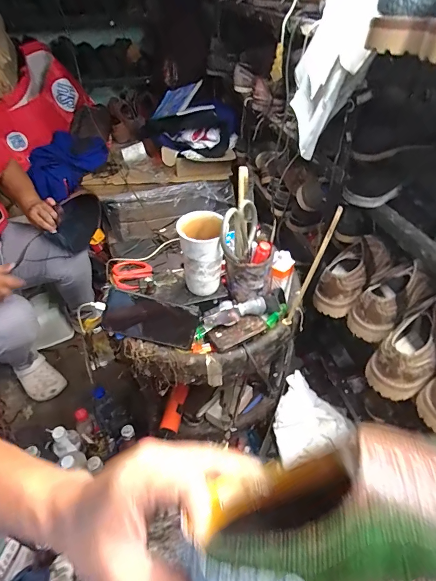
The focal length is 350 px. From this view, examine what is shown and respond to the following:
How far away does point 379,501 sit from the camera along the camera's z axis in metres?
0.193

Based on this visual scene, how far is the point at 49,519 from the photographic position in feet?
0.860

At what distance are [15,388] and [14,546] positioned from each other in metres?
0.542

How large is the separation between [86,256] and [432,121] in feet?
3.088

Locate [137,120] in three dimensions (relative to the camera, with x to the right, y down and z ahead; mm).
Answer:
(-320, -678, 1351)

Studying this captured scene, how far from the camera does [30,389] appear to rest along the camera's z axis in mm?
1116

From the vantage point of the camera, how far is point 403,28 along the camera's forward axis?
15.42 inches

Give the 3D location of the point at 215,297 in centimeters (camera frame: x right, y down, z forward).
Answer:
(-0.5, 1.1, 65.1)

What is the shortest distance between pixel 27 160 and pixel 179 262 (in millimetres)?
898

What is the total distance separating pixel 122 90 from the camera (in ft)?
5.094

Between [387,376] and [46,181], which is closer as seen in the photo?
[387,376]

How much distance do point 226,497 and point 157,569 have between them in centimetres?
6.0

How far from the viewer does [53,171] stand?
4.093 ft

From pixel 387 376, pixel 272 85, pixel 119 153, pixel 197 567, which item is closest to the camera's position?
pixel 197 567

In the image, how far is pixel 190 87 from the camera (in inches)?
46.43

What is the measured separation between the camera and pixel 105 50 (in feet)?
4.663

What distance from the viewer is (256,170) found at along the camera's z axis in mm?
1134

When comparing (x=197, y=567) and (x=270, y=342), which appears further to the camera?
(x=270, y=342)

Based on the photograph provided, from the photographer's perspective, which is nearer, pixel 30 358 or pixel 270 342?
pixel 270 342

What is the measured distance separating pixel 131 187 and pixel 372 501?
122.3 cm

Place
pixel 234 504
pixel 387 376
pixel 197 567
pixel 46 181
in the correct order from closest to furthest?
pixel 197 567
pixel 234 504
pixel 387 376
pixel 46 181

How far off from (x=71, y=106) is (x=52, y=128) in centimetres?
11.8

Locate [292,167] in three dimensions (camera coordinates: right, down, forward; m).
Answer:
(0.204, -0.339, 0.945)
